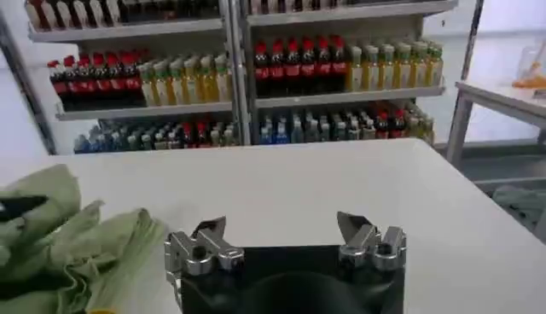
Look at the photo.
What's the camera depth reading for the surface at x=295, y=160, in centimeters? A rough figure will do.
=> 59
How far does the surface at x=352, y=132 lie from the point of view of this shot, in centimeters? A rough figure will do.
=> 137
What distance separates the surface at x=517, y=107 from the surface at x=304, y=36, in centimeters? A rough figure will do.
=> 99
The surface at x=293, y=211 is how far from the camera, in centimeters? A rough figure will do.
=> 44
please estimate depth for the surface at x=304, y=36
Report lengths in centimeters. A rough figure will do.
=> 148
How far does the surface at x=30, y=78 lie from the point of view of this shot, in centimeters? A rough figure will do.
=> 193
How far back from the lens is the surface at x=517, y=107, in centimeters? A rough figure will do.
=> 87
